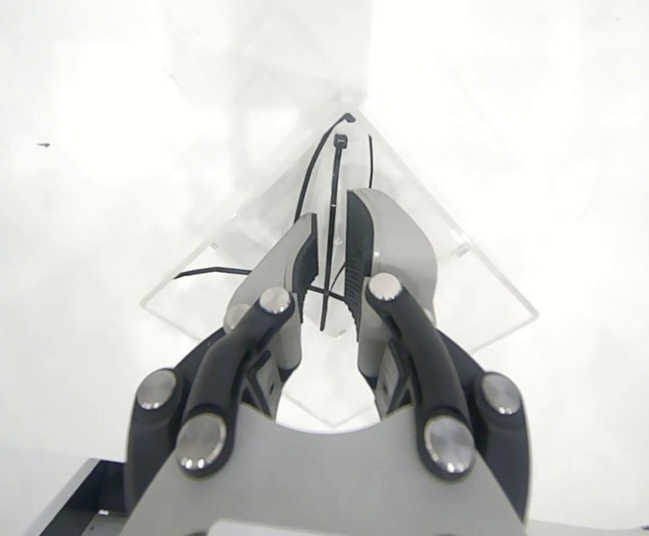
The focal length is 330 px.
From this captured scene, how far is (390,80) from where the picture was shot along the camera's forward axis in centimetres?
10.3

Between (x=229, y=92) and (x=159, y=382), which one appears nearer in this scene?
(x=159, y=382)

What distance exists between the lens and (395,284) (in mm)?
90

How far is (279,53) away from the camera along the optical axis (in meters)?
0.099

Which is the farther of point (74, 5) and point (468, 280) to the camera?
point (468, 280)

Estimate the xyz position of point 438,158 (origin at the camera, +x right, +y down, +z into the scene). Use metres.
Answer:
(0.044, -0.043, 0.120)

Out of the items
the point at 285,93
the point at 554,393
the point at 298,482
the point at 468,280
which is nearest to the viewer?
the point at 298,482

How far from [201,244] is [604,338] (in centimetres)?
20.7

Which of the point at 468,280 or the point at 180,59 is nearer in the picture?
the point at 180,59

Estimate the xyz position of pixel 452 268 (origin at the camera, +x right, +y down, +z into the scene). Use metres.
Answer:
(0.059, -0.001, 0.152)

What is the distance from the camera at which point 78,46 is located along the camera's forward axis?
0.100m

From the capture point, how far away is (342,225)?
0.140m

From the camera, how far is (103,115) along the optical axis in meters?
0.114

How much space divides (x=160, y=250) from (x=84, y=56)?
0.263 ft

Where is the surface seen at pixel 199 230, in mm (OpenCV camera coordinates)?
(-55, -18, 144)

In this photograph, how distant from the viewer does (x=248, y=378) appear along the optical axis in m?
0.079

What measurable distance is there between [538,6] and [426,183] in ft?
0.217

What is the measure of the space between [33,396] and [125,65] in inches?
8.55

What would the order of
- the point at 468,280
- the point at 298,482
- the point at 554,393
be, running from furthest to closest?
1. the point at 554,393
2. the point at 468,280
3. the point at 298,482

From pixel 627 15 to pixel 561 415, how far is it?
0.216 meters

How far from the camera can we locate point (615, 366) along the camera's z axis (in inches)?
7.41

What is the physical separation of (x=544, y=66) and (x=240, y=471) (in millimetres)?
139

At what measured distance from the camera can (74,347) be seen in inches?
7.64
